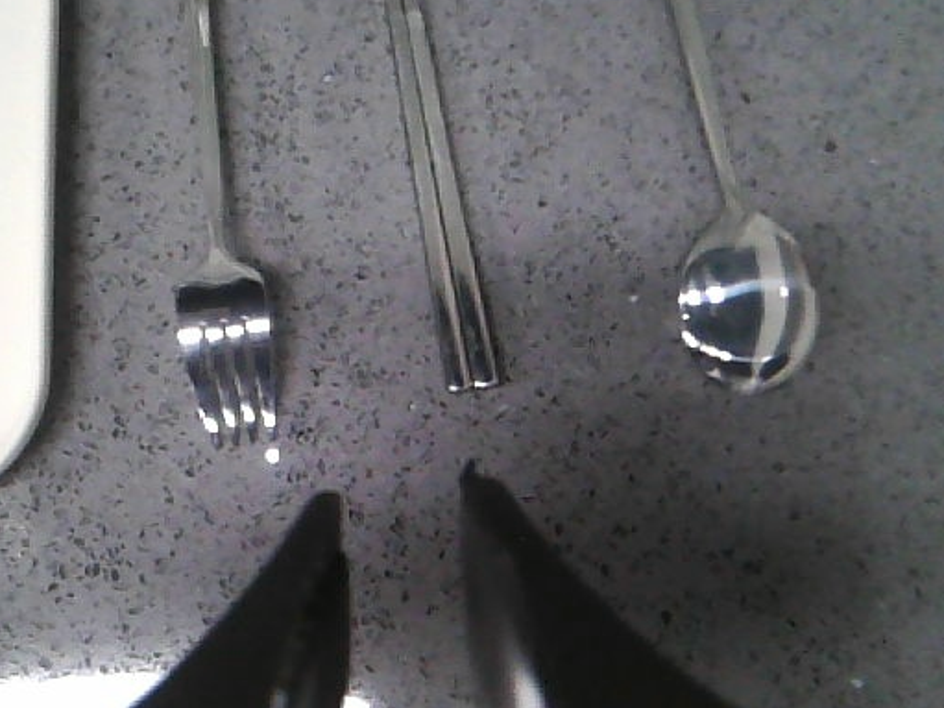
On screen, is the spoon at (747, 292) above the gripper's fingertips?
Yes.
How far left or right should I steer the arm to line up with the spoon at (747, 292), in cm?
9.1 cm right to line up with the spoon at (747, 292).
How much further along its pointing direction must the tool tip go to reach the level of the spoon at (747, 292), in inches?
5.2 in ahead.
